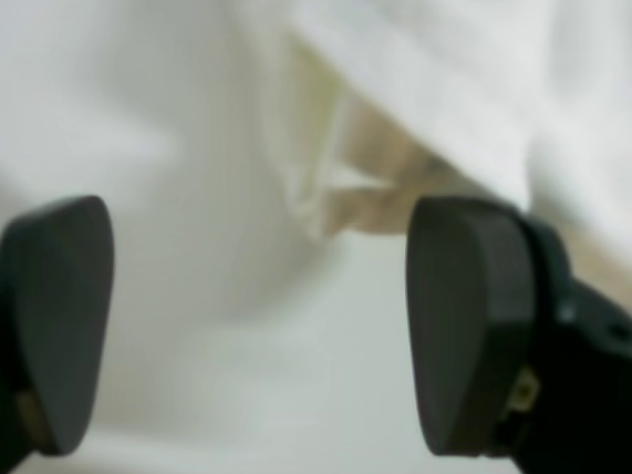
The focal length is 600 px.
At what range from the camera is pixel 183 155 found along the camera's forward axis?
148 mm

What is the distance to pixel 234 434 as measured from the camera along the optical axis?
0.527 feet

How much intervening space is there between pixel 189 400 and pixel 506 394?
10.3cm

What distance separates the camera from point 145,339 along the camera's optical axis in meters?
0.16

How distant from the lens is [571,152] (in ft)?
0.41

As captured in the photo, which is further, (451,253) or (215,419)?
(215,419)

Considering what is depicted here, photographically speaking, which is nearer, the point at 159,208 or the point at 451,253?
the point at 451,253

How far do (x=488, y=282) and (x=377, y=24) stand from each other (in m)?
0.07

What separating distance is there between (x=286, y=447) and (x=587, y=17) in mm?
121

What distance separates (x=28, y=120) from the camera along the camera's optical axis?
157 mm

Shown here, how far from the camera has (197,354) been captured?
0.16 meters

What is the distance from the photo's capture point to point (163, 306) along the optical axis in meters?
0.16

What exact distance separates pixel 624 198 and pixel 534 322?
0.06 metres

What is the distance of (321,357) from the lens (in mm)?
150

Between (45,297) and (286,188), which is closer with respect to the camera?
(45,297)

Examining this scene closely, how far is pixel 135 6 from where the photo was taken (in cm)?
14.4

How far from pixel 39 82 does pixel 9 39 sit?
0.044 feet

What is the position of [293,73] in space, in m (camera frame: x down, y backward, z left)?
(-0.036, -0.135, 0.005)

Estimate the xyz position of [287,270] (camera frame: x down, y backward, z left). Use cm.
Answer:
(0.9, -14.8, 0.7)

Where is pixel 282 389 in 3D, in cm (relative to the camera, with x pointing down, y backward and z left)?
(4.0, -15.4, 0.9)

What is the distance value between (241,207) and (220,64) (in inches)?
1.32
